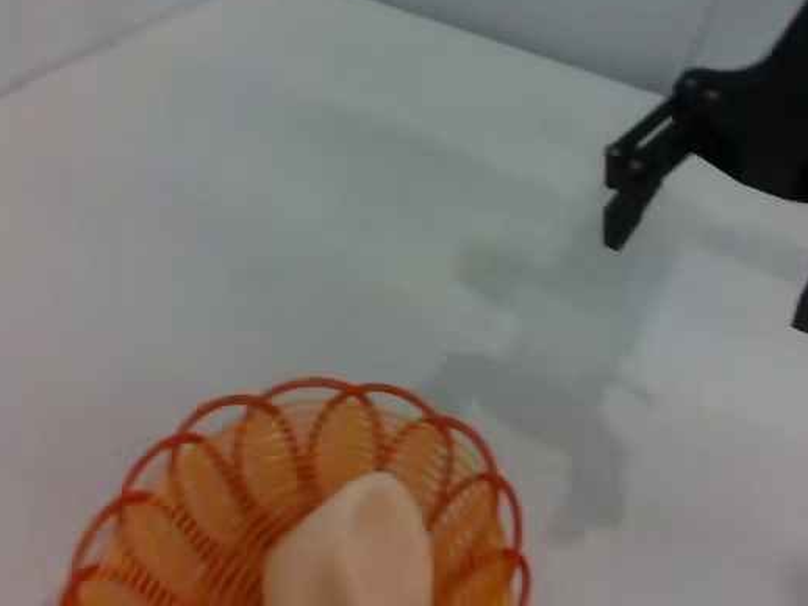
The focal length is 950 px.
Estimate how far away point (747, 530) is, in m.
0.42
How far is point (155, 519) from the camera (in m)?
0.31
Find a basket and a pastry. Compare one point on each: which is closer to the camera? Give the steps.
Basket: pixel (219, 491), depth ≈ 33.3 cm
Pastry: pixel (352, 542), depth ≈ 29.1 cm
Compare the depths: 29.1 < 33.3
Closer: pastry
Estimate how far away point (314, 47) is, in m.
0.75
